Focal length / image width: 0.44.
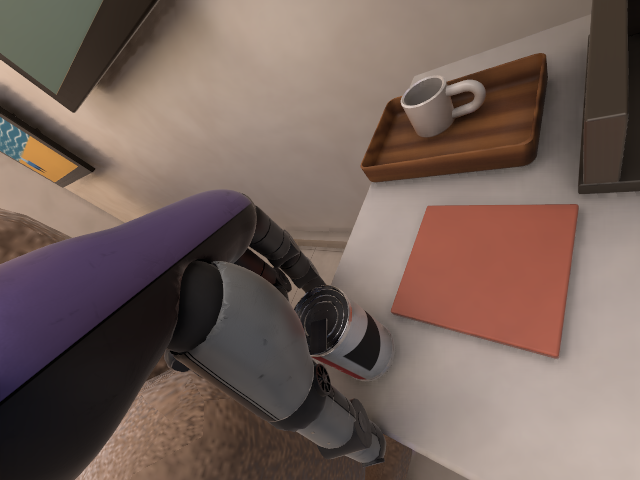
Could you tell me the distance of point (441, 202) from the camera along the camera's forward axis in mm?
310

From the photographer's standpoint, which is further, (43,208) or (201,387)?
(43,208)

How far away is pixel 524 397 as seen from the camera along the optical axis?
0.627ft

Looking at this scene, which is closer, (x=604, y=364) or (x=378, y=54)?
(x=604, y=364)

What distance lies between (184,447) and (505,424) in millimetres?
298

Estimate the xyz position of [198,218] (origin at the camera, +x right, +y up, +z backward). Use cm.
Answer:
(-5.9, 1.0, -14.5)

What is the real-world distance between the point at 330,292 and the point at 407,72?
2.216 ft

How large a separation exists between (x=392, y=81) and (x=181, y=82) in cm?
75.3

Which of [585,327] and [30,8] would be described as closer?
[585,327]

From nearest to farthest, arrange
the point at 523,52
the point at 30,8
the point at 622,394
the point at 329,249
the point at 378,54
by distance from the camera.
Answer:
the point at 622,394 < the point at 523,52 < the point at 378,54 < the point at 30,8 < the point at 329,249

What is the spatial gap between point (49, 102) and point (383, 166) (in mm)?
2086

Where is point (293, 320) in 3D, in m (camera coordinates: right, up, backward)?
(-0.013, -0.039, -0.146)

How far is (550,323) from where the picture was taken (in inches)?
7.77

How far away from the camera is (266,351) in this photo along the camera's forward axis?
13.1 cm

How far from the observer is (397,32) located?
0.64 meters

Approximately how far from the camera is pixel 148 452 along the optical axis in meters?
0.30

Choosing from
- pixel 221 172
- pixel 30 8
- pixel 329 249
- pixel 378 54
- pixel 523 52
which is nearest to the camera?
pixel 523 52

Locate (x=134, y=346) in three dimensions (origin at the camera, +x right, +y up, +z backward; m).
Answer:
(-0.056, -0.032, -0.089)

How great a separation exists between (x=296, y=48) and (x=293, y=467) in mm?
872

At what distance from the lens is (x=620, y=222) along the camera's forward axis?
21.2 centimetres

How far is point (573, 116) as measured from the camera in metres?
0.28

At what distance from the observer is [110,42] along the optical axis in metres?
0.81

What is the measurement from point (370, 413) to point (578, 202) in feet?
0.77
